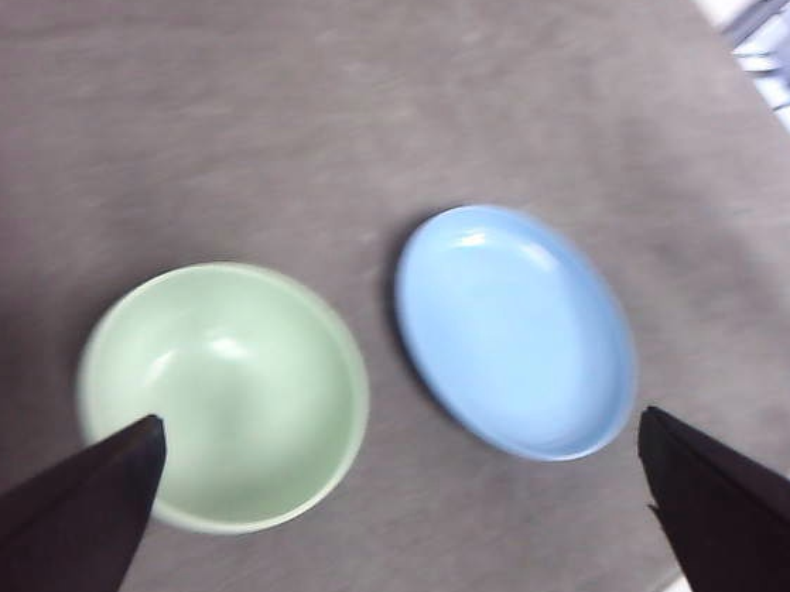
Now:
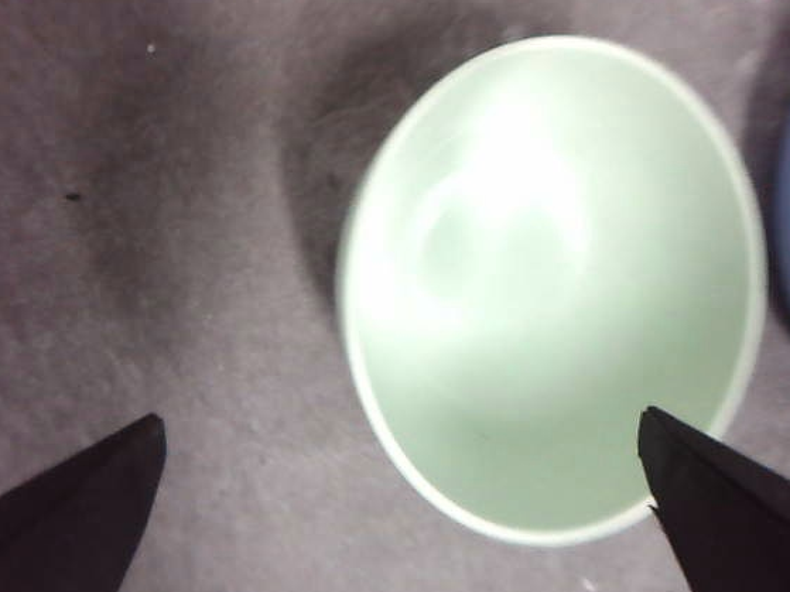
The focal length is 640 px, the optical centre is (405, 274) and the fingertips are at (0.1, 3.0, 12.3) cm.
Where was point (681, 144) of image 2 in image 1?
[304, 321]
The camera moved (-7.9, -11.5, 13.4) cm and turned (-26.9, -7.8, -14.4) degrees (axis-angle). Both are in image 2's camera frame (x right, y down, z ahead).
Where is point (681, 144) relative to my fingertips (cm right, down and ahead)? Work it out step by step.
Same point in image 1: (304, 321)
Lens distortion: small
Without the rotation = (304, 321) rotated by (26.9, 7.8, 14.4) degrees = (419, -8)
Parallax in x = 419 - 681 = -262 px
Pixels from centre = 419 - 405 = 14 px
Depth = (focal length * move right - pixels from centre * move ahead) / parallax = (640 * (-7.9) - 14 * 13.4) / (-262) = (-5056 - 187.6) / (-262) = -5243.6 / (-262) = 20.0 cm
Right of the camera = (x - centre x) * depth / focal length = (681 - 405) * 20.0 / 640 = 8.6 cm
Down from the camera = (y - centre y) * depth / focal length = (144 - 274) * 20.0 / 640 = -4.1 cm
Offset = (right, down, depth) - fingertips = (8.6, -4.1, 20.0) - (0.1, 3.0, 12.3) = (8.5, -7.1, 7.7) cm
Would closing now pinch that exact spot? no
